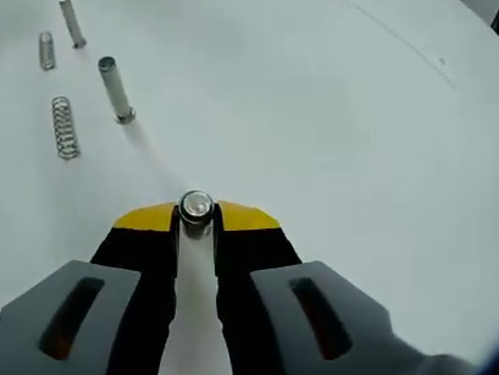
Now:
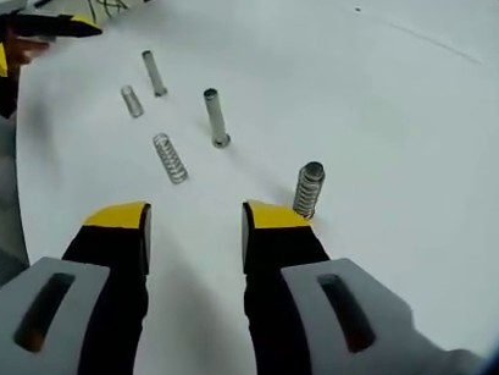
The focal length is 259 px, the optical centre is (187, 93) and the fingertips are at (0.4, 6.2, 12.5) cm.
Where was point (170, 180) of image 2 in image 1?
[59, 154]
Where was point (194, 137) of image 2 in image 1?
[98, 105]
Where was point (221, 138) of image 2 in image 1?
[123, 113]
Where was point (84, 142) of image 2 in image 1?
out of view
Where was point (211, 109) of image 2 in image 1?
[108, 81]
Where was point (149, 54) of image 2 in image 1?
[68, 3]
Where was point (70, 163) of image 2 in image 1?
out of view
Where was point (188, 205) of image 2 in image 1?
[75, 187]
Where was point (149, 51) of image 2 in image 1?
[69, 0]
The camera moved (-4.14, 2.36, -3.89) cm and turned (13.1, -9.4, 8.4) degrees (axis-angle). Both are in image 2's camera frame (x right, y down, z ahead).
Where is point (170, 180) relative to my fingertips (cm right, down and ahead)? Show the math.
Same point in image 1: (59, 154)
Lens distortion: too large to triangulate
Depth ≈ 21.4 cm
Right of the camera ≈ -1.5 cm
Down from the camera ≈ 7.5 cm
From the fingertips = (right, down, depth) - fingertips = (-1.5, 7.5, 21.4) - (0.4, 6.2, 12.5) = (-1.9, 1.3, 8.9) cm
Would the fingertips close on that exact spot? no
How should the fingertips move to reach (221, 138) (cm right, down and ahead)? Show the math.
Same point in image 1: (123, 113)
Lens distortion: small
With the camera's turn undone = (123, 113) rotated by (-13.1, 9.4, -8.4) degrees = (173, 180)
Parallax in x = 173 - 221 = -48 px
Pixels from centre = 173 - 187 = -14 px
Depth = (focal length * move right - pixels from centre * move ahead) / parallax = (259 * (-4.14) - (-14) * (-3.89)) / (-48) = (-1072.26 - 54.46) / (-48) = -1126.72 / (-48) = 23.5 cm
Right of the camera ≈ 3.1 cm
Down from the camera ≈ 4.2 cm
From the fingertips = (right, down, depth) - fingertips = (3.1, 4.2, 23.5) - (0.4, 6.2, 12.5) = (2.7, -2.0, 11.0) cm
Would the fingertips close on that exact spot? no
